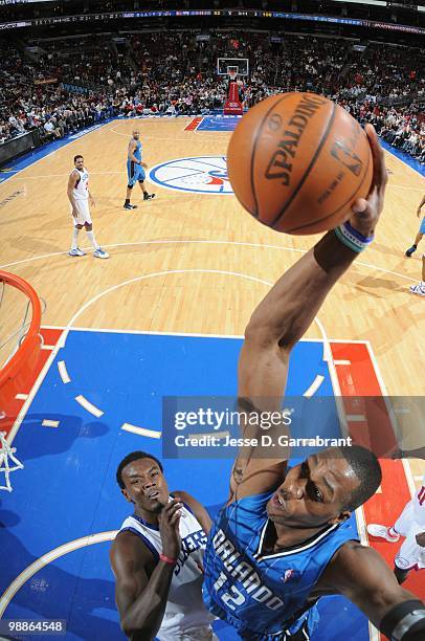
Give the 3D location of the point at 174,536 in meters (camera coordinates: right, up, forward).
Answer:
(-0.17, -0.97, 2.04)

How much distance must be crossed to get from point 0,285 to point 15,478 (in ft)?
13.3

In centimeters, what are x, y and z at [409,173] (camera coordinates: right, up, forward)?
(622, 464, 1430)

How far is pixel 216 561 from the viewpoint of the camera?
71.7 inches

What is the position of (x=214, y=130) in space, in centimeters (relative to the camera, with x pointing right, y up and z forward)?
(7, 805, 1922)

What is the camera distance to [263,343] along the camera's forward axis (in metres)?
1.65

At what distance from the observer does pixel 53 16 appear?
2856cm

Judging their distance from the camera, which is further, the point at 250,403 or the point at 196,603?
the point at 196,603

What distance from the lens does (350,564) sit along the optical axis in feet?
5.16

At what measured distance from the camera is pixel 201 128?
1969 cm

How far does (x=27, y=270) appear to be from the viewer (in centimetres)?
771

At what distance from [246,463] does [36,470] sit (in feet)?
10.3

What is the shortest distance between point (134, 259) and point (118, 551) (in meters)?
6.38

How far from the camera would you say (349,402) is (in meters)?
5.07

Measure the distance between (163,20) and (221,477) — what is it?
3676cm

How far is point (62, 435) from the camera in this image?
4621mm

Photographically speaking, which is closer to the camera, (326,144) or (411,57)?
(326,144)

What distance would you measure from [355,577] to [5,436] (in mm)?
4016

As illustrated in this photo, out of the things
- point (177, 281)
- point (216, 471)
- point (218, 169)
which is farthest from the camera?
point (218, 169)

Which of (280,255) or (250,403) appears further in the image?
(280,255)

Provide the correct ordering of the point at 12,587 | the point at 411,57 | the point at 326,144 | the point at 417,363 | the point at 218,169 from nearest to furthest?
1. the point at 326,144
2. the point at 12,587
3. the point at 417,363
4. the point at 218,169
5. the point at 411,57

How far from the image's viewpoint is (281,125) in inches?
68.2

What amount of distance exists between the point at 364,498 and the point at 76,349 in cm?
476
